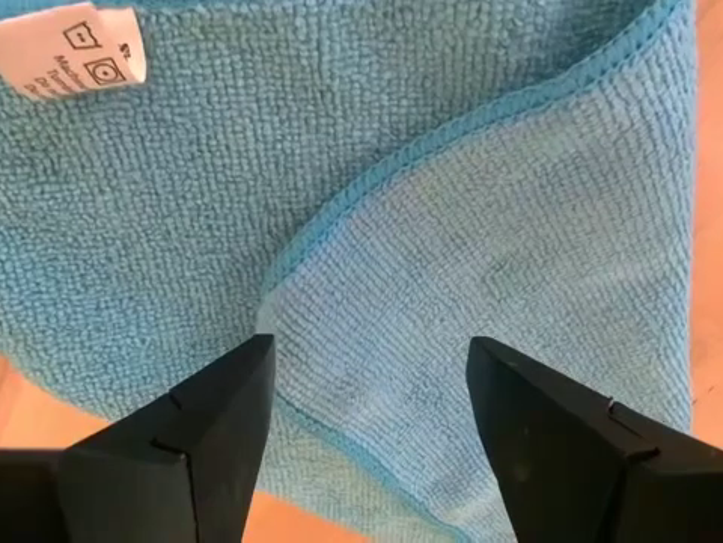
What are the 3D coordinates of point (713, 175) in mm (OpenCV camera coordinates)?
(85, -23, 123)

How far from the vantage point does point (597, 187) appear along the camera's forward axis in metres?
0.112

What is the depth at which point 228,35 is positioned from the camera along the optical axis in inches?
3.38

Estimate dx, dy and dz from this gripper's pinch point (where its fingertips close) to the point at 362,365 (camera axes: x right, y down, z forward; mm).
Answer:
(-3, 5, 20)

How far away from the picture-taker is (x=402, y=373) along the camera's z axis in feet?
0.443

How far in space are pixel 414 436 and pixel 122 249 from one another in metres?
0.098

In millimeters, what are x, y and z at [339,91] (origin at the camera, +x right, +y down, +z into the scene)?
(-4, -35, 95)

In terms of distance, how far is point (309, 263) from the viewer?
0.368 ft

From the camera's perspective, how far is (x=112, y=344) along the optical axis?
11.9 cm

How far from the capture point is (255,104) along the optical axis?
0.094 metres

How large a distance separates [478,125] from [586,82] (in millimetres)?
21

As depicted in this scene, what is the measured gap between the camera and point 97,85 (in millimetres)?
84

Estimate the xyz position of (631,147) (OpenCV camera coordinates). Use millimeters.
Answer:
(56, -26, 105)

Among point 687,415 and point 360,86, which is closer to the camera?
point 360,86

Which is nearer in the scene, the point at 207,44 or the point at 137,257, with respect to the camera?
the point at 207,44

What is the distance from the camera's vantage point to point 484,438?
0.320 feet

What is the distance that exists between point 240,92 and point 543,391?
0.075 metres

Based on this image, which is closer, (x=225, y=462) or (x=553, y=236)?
(x=225, y=462)

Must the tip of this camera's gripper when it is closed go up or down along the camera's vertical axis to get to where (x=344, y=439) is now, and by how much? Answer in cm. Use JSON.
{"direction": "down", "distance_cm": 2.8}

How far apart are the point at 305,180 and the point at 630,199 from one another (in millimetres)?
73

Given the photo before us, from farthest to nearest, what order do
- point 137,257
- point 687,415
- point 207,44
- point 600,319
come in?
point 687,415, point 600,319, point 137,257, point 207,44

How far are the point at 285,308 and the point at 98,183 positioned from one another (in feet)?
0.161

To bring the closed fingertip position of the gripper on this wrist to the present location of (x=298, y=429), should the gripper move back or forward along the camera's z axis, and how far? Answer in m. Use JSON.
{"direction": "forward", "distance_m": 0.027}

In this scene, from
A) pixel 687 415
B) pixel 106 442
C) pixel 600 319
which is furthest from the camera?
pixel 687 415

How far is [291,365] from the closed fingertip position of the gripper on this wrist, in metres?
0.026

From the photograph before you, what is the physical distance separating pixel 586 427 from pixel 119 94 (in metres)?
0.094

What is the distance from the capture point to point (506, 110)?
0.101 metres
